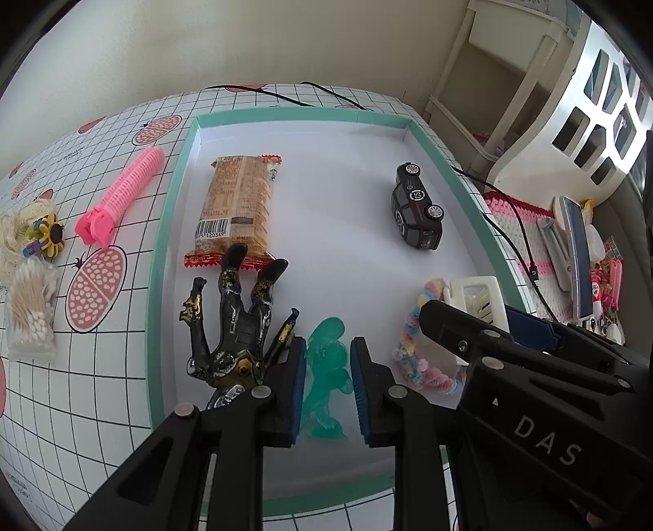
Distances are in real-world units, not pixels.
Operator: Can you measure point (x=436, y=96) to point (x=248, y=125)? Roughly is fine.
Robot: 41 centimeters
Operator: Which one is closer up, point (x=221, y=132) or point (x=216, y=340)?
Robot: point (x=216, y=340)
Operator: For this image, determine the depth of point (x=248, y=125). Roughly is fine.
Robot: 20 centimeters
